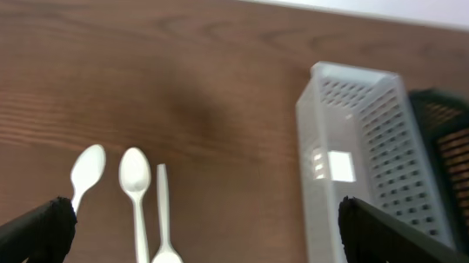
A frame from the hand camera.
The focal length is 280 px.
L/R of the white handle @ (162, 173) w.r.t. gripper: left
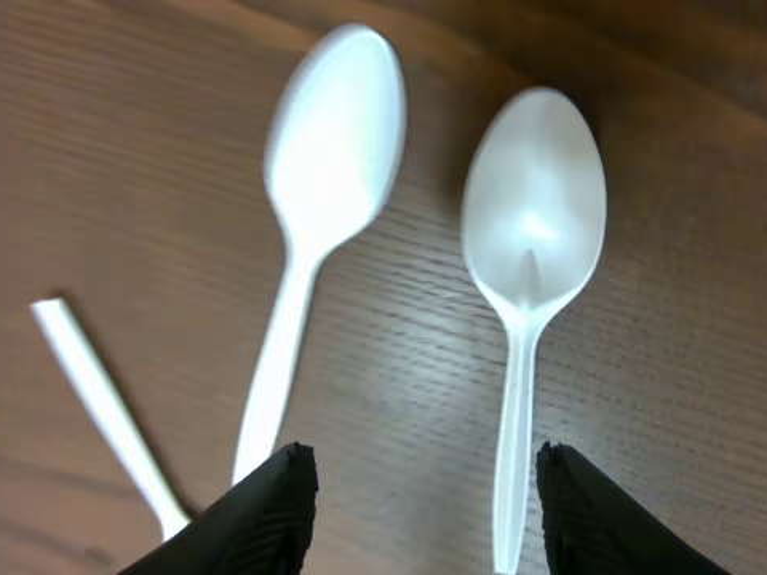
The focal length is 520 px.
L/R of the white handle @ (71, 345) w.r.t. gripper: left
